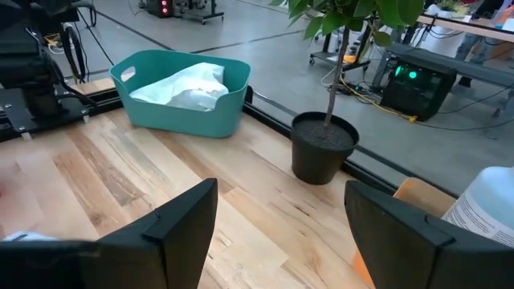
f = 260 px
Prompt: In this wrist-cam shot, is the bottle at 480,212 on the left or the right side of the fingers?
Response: Going by the photo, right.

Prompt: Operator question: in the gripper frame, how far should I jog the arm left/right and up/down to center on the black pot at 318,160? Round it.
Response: It's 0.09 m right and 0.12 m down in the gripper's frame.

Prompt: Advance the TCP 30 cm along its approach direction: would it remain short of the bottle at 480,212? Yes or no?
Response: no

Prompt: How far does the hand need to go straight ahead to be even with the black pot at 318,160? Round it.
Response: 0.31 m along the approach axis.

